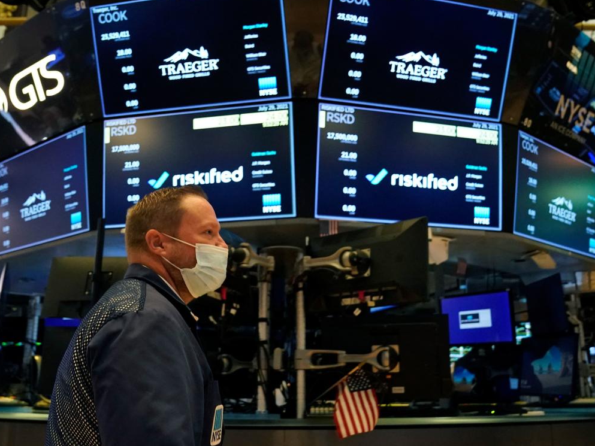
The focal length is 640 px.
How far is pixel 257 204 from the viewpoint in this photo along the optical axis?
4.82 m

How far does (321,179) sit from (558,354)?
265cm

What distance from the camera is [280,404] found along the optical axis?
169 inches

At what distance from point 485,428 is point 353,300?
3.14 ft

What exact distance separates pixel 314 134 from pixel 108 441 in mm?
3853

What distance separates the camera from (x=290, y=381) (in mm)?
4043

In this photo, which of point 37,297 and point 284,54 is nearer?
point 284,54

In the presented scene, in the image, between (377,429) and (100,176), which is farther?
(100,176)

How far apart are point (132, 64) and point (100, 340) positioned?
422cm

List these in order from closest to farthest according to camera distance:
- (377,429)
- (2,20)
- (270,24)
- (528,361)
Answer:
1. (377,429)
2. (270,24)
3. (528,361)
4. (2,20)

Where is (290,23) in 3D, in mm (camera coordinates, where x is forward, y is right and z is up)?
(4730, -49, 1474)

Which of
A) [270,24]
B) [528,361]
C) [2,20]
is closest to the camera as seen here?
[270,24]

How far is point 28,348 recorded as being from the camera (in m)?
6.42

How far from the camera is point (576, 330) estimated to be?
6.20 m

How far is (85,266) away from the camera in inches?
188

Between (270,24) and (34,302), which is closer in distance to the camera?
(270,24)

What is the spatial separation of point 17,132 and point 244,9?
2506 millimetres

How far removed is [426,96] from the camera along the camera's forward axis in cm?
506

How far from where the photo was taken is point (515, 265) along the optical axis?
620cm

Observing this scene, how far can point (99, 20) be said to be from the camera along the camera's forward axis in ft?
16.7

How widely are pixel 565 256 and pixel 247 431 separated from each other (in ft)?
12.6

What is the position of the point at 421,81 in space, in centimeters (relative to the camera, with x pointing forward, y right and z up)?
(503, 97, 111)

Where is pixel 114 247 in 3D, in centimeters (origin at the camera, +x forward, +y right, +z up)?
(556, -159, -21)
